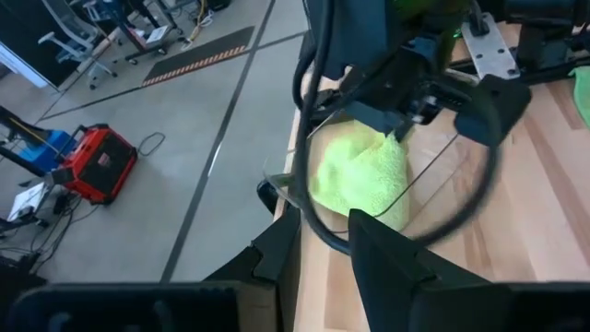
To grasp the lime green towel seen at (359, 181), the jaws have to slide right.
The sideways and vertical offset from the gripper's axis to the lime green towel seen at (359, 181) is 3 in to the right and 4 in down.
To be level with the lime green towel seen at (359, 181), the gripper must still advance 10 in.
